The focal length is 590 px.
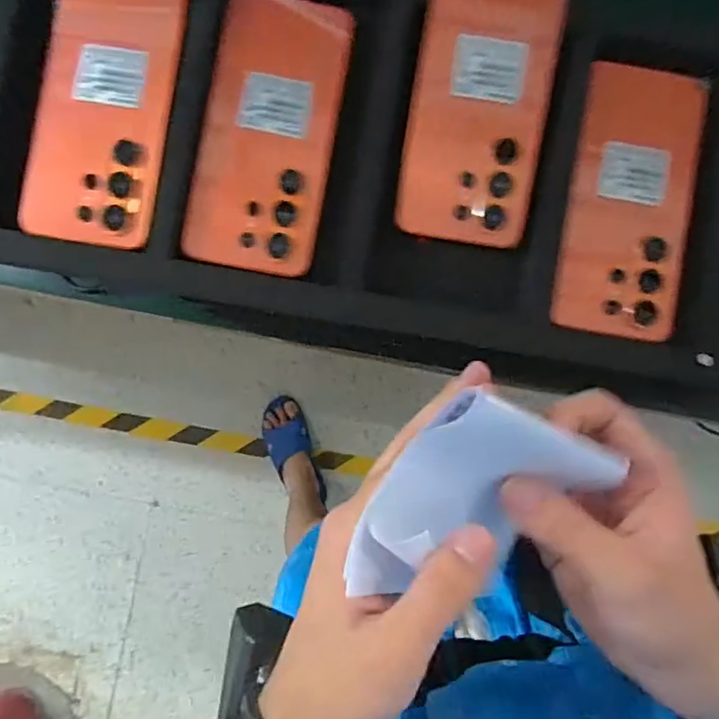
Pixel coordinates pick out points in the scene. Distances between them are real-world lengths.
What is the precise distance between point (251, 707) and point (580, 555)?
15.5cm

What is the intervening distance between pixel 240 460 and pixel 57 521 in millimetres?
439

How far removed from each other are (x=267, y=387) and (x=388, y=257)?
1.10 m

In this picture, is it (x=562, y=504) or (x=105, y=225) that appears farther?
(x=105, y=225)

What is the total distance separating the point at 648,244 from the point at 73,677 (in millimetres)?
1481

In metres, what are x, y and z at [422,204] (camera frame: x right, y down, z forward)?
(0.039, -0.098, 0.368)

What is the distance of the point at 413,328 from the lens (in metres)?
0.38

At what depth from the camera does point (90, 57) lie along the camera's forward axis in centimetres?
34.7

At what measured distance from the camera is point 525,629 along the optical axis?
1.461 ft

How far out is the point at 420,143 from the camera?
36.1 centimetres

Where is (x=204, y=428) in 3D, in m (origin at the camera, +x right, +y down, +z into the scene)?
(-0.364, 0.162, 1.374)

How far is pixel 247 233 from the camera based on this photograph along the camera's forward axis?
36.1cm

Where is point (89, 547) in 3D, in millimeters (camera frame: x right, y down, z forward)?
(-627, 435, 1353)

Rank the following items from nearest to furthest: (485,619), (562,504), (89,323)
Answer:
(562,504), (485,619), (89,323)

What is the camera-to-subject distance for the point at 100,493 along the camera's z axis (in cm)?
135.5

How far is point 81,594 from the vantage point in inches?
53.00

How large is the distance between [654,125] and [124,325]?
1209 mm

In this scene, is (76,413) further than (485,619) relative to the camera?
Yes

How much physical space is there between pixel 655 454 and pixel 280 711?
0.20 metres

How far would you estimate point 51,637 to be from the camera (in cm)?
133.2

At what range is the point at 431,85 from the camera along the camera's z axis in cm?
35.5

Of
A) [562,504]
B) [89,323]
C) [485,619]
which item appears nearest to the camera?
[562,504]

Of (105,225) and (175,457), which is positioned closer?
(105,225)
